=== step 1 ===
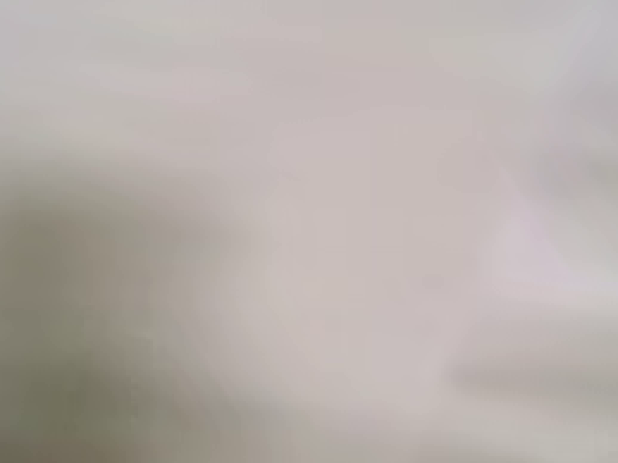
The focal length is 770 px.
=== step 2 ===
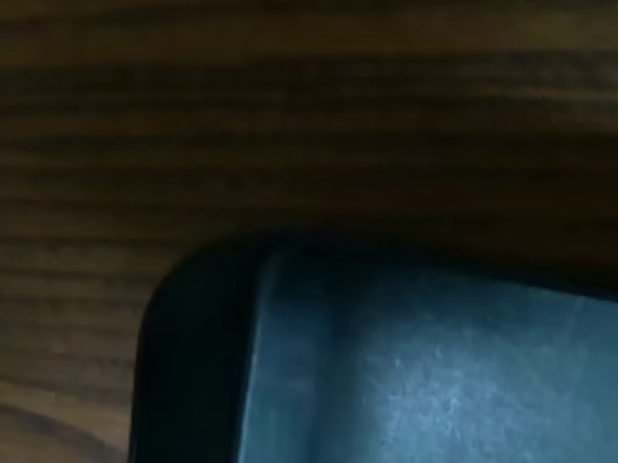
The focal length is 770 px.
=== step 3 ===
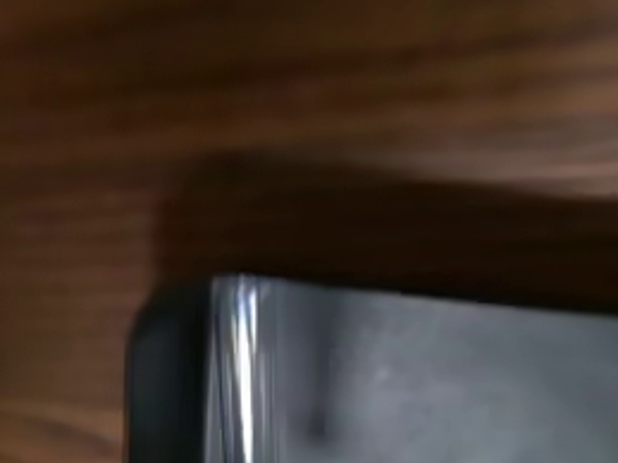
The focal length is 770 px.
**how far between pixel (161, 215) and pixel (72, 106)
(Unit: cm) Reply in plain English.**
3.9 centimetres or so.

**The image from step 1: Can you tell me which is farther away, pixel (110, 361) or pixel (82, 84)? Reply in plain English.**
Pixel (110, 361) is farther.

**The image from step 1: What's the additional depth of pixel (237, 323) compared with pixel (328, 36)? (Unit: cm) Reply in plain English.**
Depth difference is 9.8 centimetres.

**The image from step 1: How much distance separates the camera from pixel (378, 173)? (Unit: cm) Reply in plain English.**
It's roughly 33.7 centimetres from the lens.

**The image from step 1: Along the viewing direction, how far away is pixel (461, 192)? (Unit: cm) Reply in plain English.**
I'd estimate 34.8 centimetres.

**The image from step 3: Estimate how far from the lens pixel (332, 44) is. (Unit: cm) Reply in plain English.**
Maybe 20.9 centimetres.

